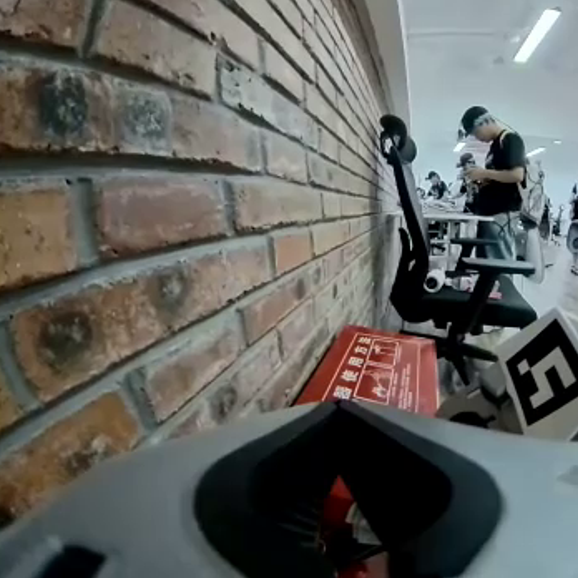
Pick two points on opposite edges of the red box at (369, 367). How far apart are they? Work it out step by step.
Real size: about 19.5 cm
Opposite edges: (319, 363), (437, 374)
Size in pixels = sqrt((437 - 319)^2 + (374 - 363)^2) = 119 px
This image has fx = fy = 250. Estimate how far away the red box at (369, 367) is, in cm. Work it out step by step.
Depth = focal length * real size / size in pixels = 250 * 19.5 / 119 = 41.0 cm
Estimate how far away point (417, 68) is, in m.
2.85
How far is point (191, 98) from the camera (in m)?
0.16
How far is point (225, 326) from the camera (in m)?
0.22
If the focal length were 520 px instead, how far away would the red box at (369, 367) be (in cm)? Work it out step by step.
Depth = focal length * real size / size in pixels = 520 * 19.5 / 119 = 85.2 cm
